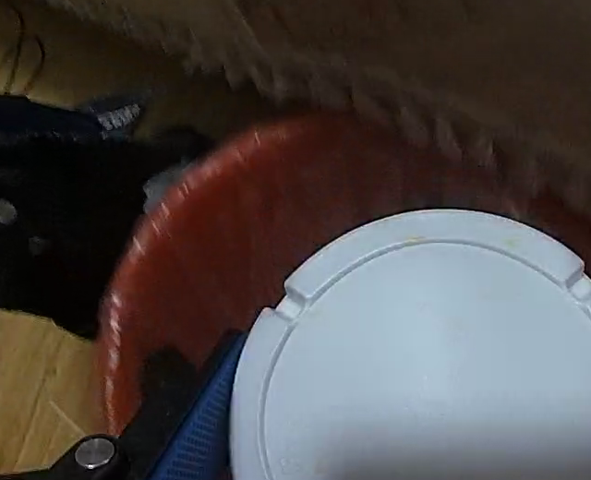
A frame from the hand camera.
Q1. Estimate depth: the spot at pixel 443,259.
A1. I'd estimate 10.7 cm.

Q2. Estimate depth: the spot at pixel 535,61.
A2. I'd estimate 15.6 cm.

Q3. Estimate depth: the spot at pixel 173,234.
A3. I'd estimate 33.5 cm.

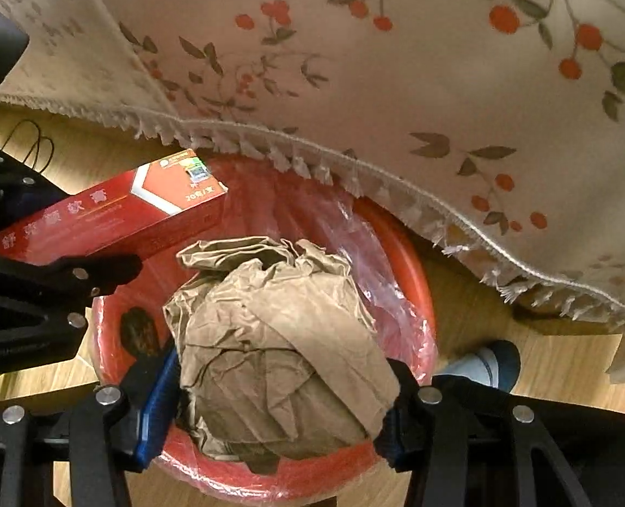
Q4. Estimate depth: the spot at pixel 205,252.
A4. I'd estimate 10.3 cm.

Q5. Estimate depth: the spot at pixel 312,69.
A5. I'd estimate 13.9 cm.

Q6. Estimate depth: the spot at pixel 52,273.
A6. I'd estimate 9.9 cm.

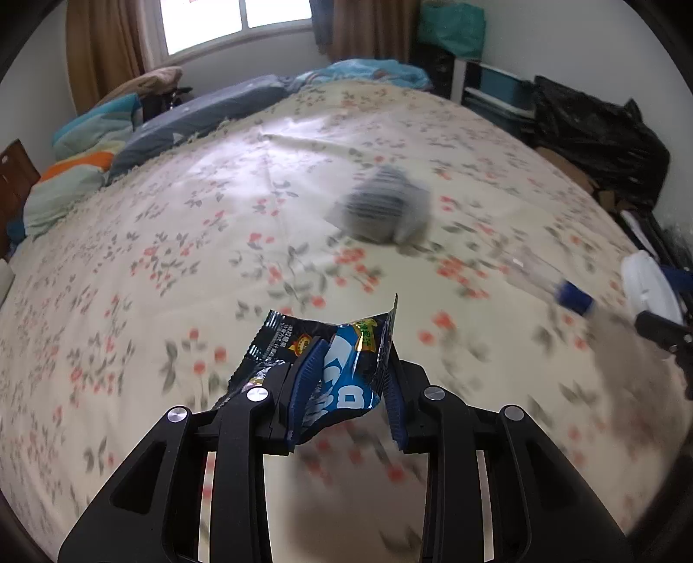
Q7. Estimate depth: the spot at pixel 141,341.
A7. I'd estimate 19.9 cm.

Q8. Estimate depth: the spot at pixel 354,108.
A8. I'd estimate 54.6 cm.

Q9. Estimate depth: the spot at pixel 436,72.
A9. I'd estimate 118.8 cm.

